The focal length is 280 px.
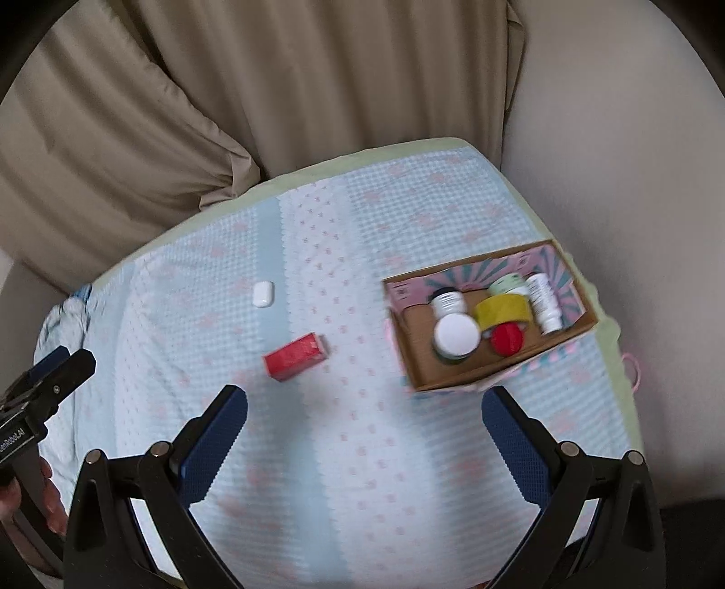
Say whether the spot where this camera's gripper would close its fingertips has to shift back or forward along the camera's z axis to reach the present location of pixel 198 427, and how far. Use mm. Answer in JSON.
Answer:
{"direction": "back", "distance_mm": 55}

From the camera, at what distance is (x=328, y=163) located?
29.46 inches

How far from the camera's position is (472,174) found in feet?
2.01

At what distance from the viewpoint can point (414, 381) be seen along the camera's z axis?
0.36 metres

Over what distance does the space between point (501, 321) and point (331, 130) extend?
71.7cm

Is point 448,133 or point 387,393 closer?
point 387,393

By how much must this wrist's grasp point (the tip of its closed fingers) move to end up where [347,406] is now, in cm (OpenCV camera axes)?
(-2.7, 12.3, 31.0)

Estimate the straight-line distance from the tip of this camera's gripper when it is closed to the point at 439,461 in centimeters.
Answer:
33.0

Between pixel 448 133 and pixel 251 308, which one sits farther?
pixel 448 133

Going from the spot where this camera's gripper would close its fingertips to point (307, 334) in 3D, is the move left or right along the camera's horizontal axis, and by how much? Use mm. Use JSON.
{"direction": "left", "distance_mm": 96}

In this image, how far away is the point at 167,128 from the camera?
1.655 ft

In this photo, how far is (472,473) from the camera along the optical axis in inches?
13.63

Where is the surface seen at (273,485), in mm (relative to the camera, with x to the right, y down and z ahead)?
(-154, 301, 391)

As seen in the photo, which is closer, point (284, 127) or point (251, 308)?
point (251, 308)

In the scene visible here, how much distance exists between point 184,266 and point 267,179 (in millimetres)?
390

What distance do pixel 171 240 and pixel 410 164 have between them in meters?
0.78

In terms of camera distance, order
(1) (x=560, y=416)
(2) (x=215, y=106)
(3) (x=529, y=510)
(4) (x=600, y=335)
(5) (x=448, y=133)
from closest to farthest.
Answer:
(3) (x=529, y=510) < (1) (x=560, y=416) < (4) (x=600, y=335) < (2) (x=215, y=106) < (5) (x=448, y=133)

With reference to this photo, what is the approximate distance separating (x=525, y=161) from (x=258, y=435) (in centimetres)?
102.1

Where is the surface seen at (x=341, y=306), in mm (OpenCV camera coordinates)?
(-40, -5, 523)

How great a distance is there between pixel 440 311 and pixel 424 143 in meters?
0.59

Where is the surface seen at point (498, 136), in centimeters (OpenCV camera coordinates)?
(43.9, -56.2, 69.9)

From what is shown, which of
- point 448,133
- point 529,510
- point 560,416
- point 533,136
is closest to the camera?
point 529,510

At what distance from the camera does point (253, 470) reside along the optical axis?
1.336 ft

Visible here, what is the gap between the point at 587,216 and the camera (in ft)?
1.69

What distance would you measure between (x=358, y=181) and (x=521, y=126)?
0.56m

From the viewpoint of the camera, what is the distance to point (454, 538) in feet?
0.99

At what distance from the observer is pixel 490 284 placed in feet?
1.52
